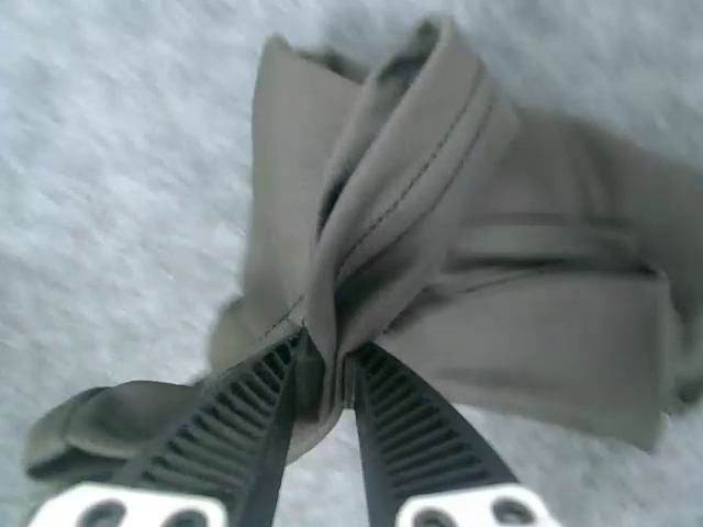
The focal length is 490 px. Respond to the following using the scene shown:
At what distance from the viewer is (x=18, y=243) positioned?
0.688 ft

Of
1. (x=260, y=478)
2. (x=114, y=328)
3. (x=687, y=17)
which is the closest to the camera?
(x=260, y=478)

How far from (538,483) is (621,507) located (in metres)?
0.04

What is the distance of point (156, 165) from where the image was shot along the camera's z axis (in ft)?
0.65

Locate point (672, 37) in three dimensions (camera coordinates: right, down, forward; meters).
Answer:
(0.115, -0.084, 0.182)

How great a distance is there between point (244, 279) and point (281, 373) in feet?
0.31

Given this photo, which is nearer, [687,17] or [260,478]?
[260,478]

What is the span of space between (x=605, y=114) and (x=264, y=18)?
13.4 centimetres

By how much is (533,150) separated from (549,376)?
90mm

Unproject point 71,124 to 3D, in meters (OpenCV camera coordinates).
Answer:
(-0.115, -0.055, 0.197)

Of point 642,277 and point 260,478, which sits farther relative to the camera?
point 642,277

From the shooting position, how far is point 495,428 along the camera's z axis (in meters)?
0.23

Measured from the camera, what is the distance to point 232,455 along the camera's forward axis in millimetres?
87

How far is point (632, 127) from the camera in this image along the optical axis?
0.19 meters

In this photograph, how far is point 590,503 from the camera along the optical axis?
0.24 m

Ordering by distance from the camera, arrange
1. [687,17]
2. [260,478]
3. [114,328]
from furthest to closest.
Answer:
[114,328]
[687,17]
[260,478]

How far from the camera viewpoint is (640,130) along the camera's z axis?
0.628 feet

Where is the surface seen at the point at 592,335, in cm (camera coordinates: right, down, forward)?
(9.2, 2.8, 19.8)

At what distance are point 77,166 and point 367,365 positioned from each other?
156 millimetres

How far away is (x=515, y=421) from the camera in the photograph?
23.2 centimetres

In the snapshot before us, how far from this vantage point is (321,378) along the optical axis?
0.417 ft

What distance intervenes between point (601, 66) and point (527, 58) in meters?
0.03

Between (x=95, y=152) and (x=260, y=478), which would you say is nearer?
(x=260, y=478)
